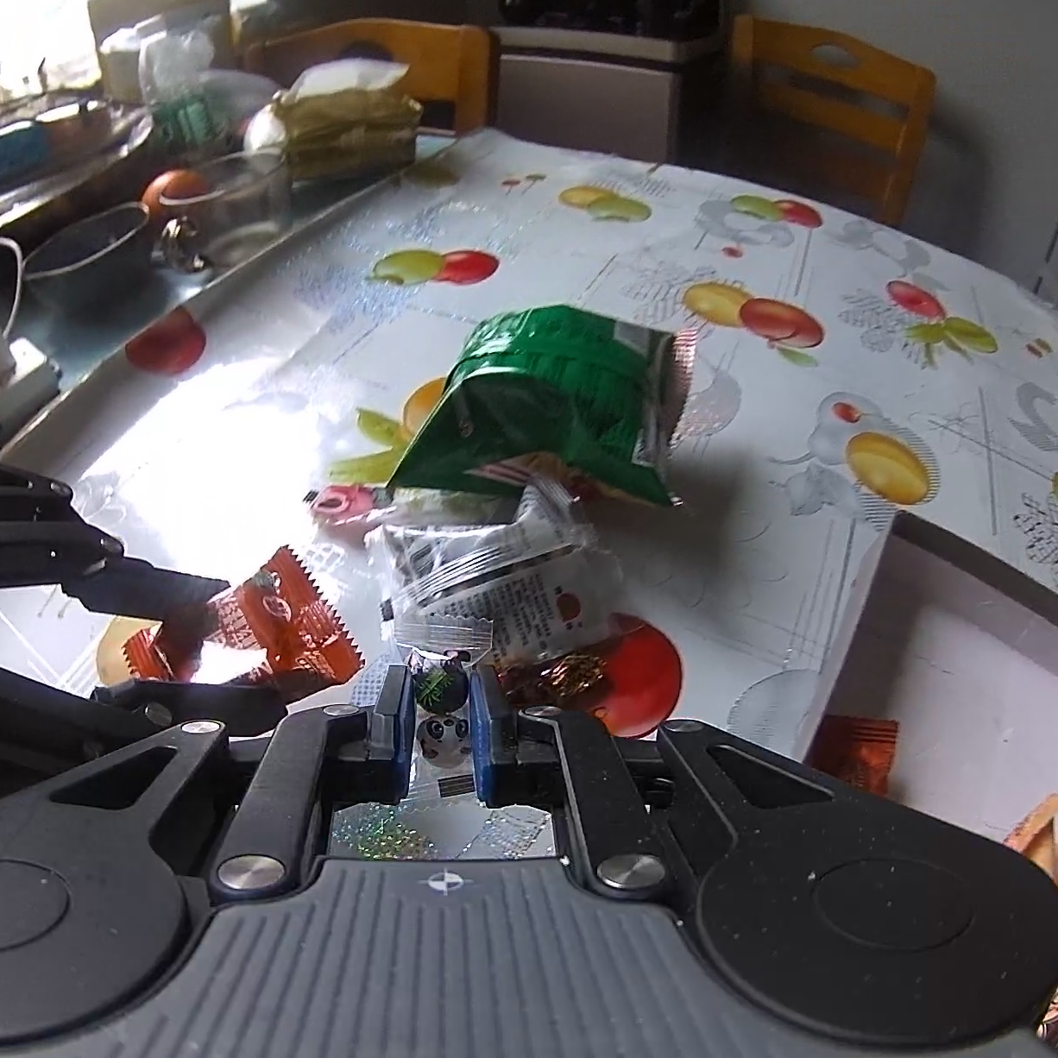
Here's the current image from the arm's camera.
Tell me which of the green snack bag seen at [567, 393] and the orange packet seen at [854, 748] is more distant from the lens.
green snack bag
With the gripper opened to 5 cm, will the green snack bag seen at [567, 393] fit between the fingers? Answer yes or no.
No
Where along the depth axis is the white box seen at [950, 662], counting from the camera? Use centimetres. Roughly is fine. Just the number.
21
